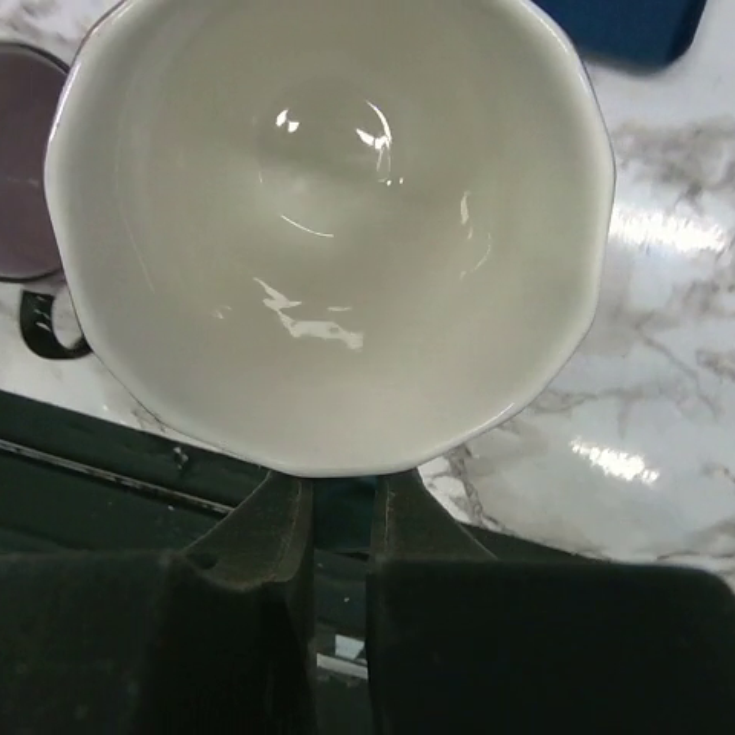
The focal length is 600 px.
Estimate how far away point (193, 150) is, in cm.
10.1
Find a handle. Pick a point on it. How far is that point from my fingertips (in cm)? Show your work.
Where the fingertips would meet: pixel (354, 450), depth: about 14.9 cm
Handle: pixel (40, 337), depth: about 24.9 cm
Ahead = object depth - fingertip depth = 24.9 - 14.9 = 10.0 cm
Right of the fingertips: about -13.5 cm
Down from the fingertips: about -3.4 cm
Total distance = sqrt(ahead^2 + right^2 + down^2) = sqrt(10.0^2 + (-13.5)^2 + (-3.4)^2) = 17.1 cm
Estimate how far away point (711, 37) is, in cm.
26.7
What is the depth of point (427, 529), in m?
0.09
